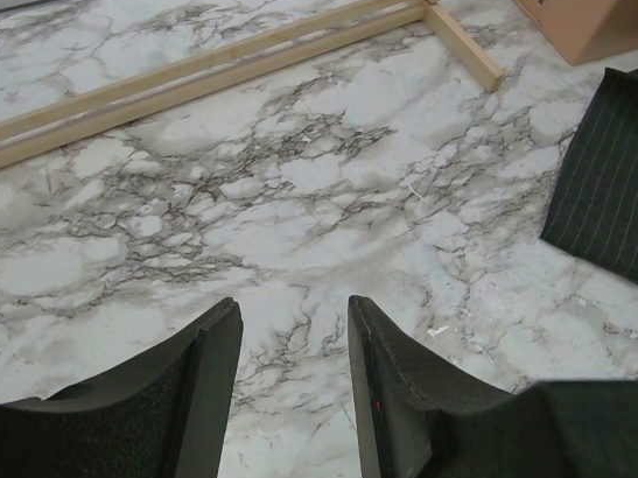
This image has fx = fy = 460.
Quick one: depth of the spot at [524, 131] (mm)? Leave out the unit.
471
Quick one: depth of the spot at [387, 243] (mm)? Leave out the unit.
406
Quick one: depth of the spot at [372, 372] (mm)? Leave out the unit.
92
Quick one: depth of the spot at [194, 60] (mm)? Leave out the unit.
446
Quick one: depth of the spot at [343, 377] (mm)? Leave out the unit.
351
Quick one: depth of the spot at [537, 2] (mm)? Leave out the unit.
537
